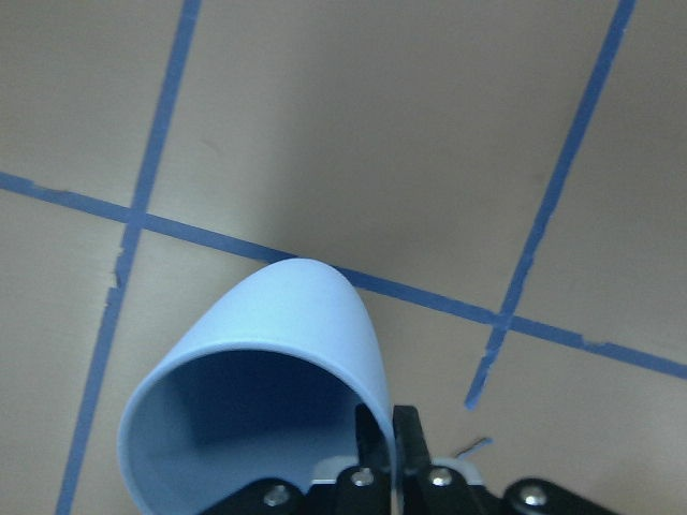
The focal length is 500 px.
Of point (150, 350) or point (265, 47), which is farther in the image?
point (150, 350)

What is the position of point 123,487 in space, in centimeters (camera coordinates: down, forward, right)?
(15.9, 34.1, -15.4)

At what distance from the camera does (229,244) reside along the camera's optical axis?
0.311 meters

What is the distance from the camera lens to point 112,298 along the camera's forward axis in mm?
316

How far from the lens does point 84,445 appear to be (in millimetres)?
335

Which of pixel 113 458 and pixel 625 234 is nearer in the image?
pixel 625 234

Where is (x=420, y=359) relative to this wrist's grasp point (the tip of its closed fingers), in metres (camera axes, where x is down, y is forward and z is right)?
(0.010, 0.167, 0.036)

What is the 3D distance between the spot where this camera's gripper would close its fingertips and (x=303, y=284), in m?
0.068

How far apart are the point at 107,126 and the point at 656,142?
33.4 centimetres

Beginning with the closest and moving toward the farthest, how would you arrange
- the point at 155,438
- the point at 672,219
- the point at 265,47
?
the point at 155,438 < the point at 265,47 < the point at 672,219

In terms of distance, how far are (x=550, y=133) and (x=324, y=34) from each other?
14.8 cm

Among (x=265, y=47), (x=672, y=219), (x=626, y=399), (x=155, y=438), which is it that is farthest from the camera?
(x=626, y=399)

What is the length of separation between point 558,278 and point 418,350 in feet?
0.333

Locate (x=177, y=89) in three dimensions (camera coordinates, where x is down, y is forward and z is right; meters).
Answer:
(-0.099, 0.294, -0.101)

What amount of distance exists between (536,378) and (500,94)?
0.605 feet

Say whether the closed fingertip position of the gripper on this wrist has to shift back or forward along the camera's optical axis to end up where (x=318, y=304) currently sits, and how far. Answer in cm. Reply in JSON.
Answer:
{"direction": "forward", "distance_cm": 2.0}

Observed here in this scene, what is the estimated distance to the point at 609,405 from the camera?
1.101 feet

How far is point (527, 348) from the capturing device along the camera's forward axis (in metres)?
0.327

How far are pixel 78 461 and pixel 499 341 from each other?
29.5 centimetres

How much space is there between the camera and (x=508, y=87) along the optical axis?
0.297 meters

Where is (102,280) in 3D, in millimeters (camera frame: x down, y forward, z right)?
(15, 314, -155)

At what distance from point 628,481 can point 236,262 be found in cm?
31.0

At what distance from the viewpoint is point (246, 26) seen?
28.8 cm

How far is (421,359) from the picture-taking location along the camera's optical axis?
12.88 inches

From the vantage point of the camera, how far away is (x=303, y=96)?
296 millimetres

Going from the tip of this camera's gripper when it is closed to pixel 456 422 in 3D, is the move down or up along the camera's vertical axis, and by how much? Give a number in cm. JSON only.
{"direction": "down", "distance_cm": 5.4}

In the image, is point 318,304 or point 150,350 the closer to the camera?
point 318,304
